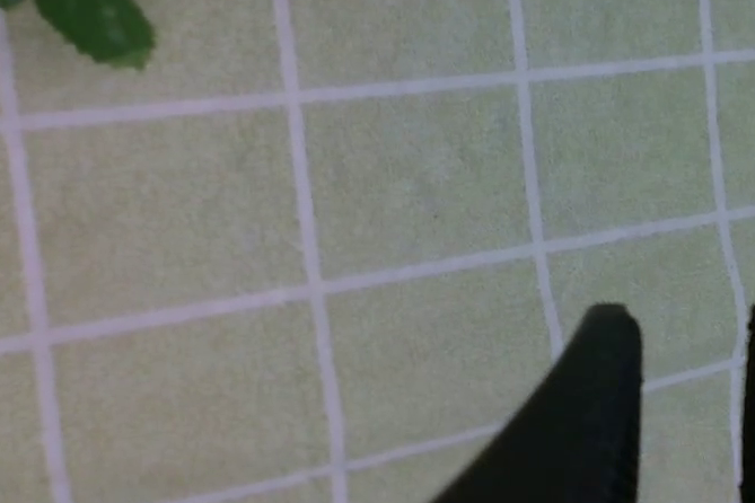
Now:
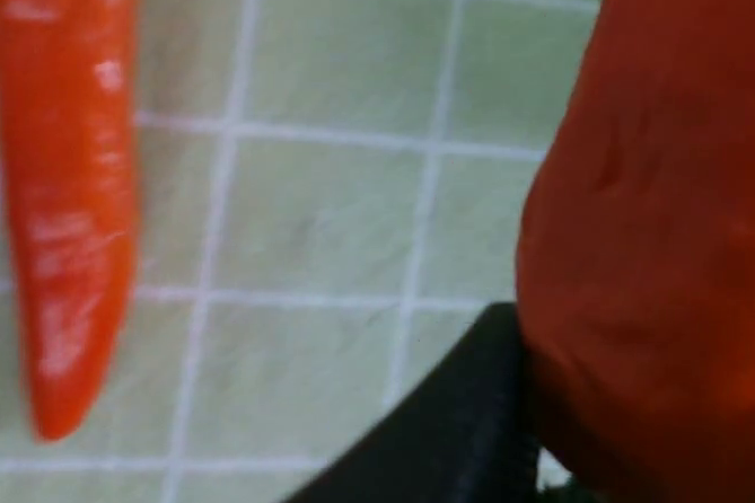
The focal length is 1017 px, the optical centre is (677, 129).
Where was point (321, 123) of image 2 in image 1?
out of view
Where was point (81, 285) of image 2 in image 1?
out of view
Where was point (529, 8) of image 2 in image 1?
out of view
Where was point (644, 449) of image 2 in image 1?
moved
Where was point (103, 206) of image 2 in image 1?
out of view
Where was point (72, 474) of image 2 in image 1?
out of view
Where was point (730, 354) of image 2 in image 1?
out of view
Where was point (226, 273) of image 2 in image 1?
out of view
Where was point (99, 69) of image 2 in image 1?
out of view
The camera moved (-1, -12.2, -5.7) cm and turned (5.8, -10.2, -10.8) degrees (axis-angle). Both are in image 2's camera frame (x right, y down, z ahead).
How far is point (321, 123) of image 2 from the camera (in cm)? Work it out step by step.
Match in image 1: out of view, so can't triangulate
Estimated depth ~ 25.0 cm
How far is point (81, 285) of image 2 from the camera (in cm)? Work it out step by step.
Match in image 1: out of view, so can't triangulate
Estimated depth ~ 21.8 cm
